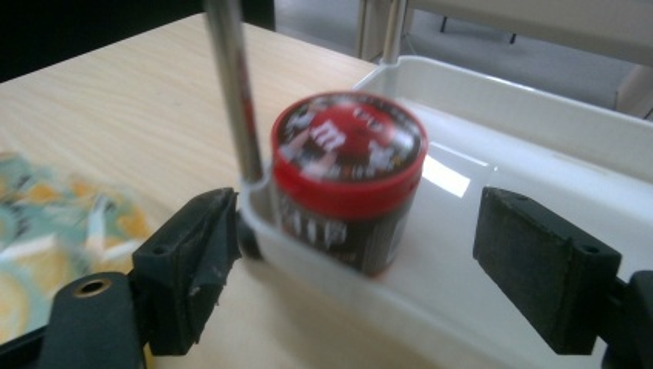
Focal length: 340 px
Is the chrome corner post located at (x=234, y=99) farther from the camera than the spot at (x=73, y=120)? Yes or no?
No
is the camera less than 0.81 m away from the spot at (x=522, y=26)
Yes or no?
No
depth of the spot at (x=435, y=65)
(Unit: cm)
27.4 cm
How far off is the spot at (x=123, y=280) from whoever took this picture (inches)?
2.4 in
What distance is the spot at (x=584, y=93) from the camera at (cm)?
164.8 cm
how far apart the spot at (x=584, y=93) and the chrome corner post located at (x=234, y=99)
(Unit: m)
2.049 m
